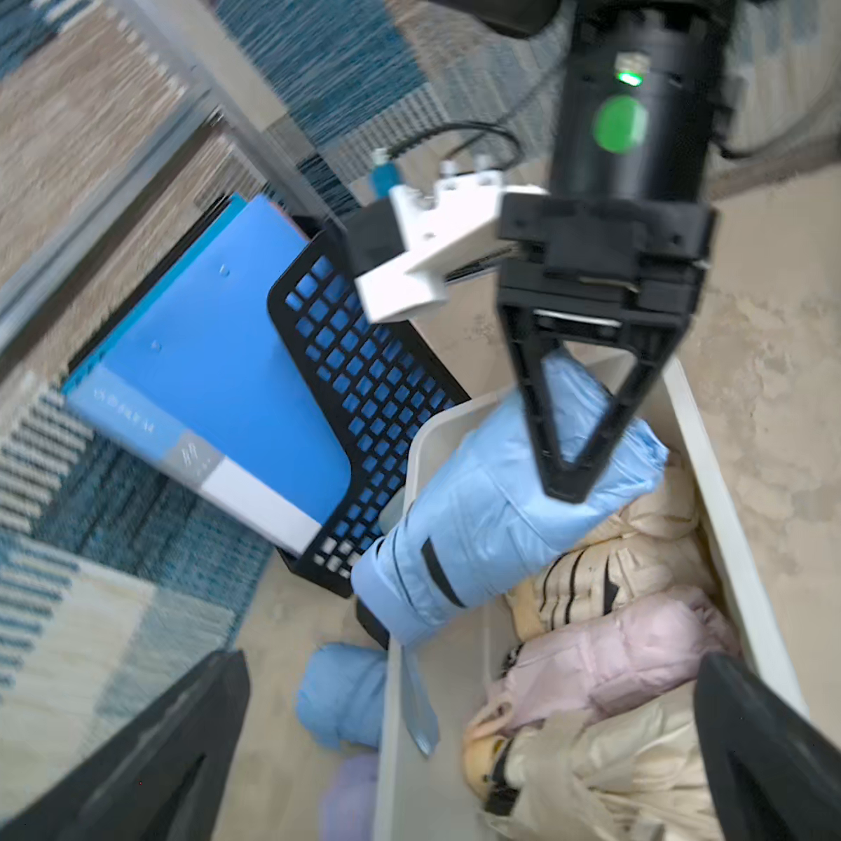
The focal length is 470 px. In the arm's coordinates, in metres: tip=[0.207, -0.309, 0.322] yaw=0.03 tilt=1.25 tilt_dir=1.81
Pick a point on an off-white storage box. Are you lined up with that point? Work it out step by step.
Off-white storage box: pixel (427, 801)
Where the gripper would land, going straight down: (687, 771)
Error right in the image: about -0.133 m
Error up in the image: about -0.008 m
Image right, in the arm's axes = (cos(yaw), sin(yaw)) = (cos(0.03), sin(0.03)) = (1.000, 0.030)
Image up, in the arm's axes = (-sin(yaw), cos(yaw)) = (-0.030, 1.000)
Move = error right * image right + error up * image up = -0.133 * (1.000, 0.030) + (-0.008) * (-0.030, 1.000) = (-0.133, -0.012) m
Goal = tip + move = (0.207, -0.309) + (-0.133, -0.012) = (0.074, -0.321) m
Length of the move = sqrt((-0.133)^2 + (-0.012)^2) = 0.134 m
Lined up (within 0.02 m)? 0.134 >= 0.02, so no
